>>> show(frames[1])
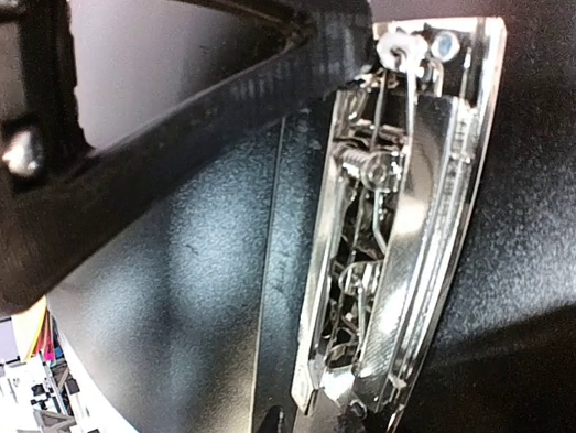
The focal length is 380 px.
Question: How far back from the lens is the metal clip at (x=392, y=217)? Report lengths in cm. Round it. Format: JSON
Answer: {"result_cm": 8}

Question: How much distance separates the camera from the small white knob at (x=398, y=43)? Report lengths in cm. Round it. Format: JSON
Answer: {"result_cm": 7}

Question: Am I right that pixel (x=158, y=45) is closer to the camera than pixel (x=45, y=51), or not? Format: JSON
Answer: {"result": false}

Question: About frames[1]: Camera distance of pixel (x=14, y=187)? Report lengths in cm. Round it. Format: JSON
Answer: {"result_cm": 4}

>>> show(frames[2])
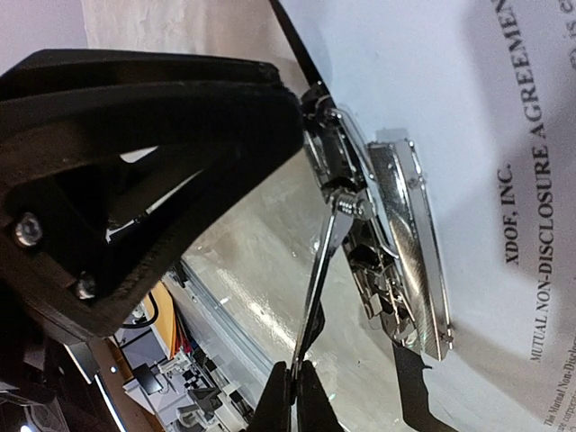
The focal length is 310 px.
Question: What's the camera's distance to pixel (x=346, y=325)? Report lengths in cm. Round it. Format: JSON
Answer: {"result_cm": 13}

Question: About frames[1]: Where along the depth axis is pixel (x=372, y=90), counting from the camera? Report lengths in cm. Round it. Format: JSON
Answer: {"result_cm": 8}

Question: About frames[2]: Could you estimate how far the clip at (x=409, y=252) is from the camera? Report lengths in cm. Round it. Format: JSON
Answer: {"result_cm": 7}

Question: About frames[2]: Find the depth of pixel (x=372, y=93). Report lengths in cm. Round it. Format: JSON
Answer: {"result_cm": 7}

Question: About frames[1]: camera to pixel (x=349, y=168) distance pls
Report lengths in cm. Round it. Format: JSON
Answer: {"result_cm": 8}

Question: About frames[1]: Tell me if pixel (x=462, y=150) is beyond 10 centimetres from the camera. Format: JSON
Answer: {"result": false}

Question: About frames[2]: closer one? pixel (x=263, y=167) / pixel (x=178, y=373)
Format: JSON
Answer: {"result": "pixel (x=263, y=167)"}

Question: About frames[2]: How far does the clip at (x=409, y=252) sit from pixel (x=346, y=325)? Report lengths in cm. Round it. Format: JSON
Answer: {"result_cm": 7}

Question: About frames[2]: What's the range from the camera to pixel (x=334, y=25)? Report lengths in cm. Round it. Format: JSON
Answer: {"result_cm": 7}

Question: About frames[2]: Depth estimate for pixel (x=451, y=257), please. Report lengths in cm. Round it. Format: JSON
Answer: {"result_cm": 7}

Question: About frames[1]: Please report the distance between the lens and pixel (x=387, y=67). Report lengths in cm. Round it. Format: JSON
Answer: {"result_cm": 7}

